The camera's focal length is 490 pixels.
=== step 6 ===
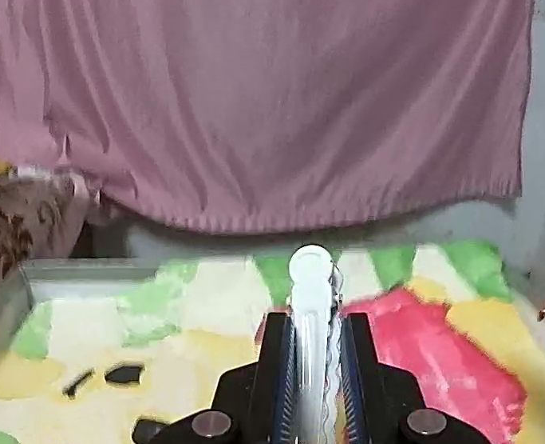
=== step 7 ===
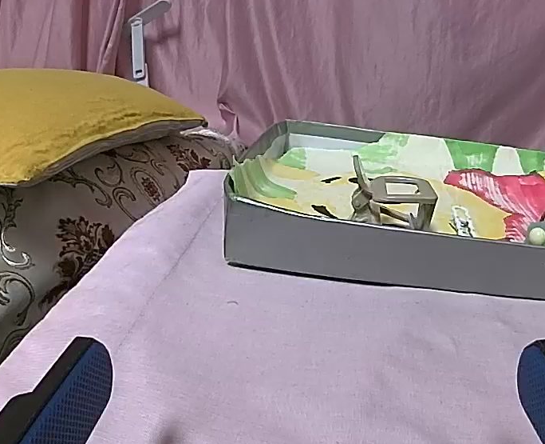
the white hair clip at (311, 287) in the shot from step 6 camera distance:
132 millimeters
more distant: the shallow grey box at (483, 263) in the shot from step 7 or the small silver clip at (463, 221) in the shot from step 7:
the small silver clip
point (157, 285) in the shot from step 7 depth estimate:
227 millimeters
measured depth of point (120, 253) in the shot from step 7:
253 millimeters
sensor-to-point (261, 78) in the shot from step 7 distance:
1377 millimeters
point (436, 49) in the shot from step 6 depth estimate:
1147 millimeters
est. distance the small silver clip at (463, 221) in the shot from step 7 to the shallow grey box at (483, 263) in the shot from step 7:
113 millimeters
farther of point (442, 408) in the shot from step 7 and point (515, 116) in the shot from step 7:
point (515, 116) in the shot from step 7
